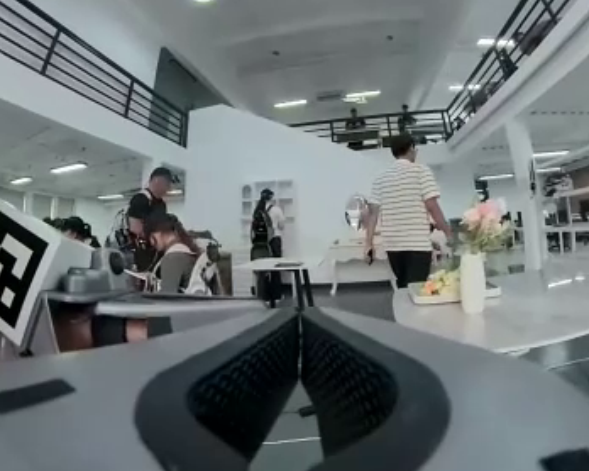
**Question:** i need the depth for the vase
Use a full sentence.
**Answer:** The camera's distance to the vase comes out to 63 cm.

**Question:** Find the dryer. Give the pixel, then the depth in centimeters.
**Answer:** I'd need a view that shows the dryer, and this one doesn't.

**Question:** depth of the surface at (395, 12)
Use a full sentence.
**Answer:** Measured from the camera, the surface at (395, 12) is 419 cm away.

